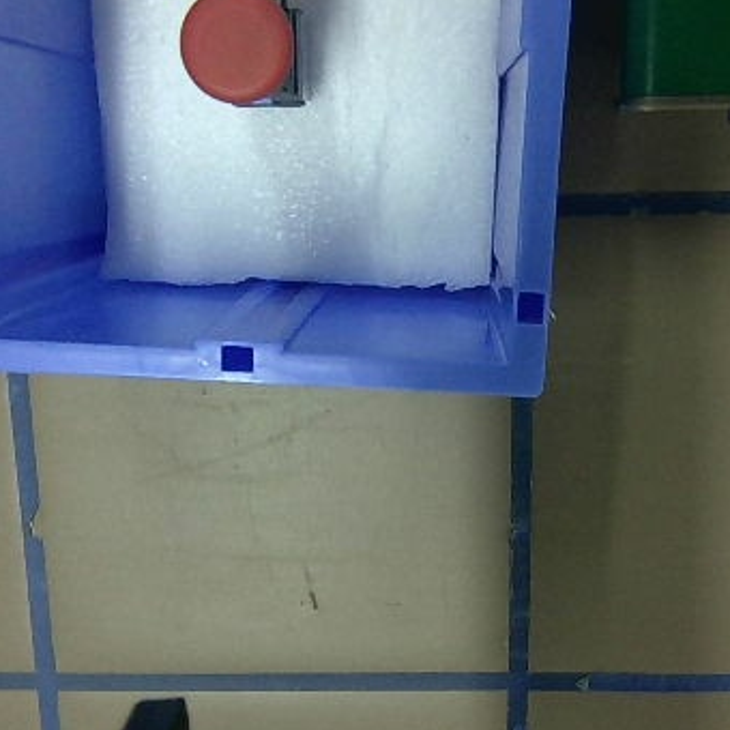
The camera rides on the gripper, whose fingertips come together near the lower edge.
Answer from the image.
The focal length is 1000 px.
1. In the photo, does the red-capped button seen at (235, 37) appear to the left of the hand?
Yes.
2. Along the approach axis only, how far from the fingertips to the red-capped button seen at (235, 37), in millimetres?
It's 190 millimetres.
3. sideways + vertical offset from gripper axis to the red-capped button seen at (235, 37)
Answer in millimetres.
Move the gripper 72 millimetres left and 146 millimetres up.
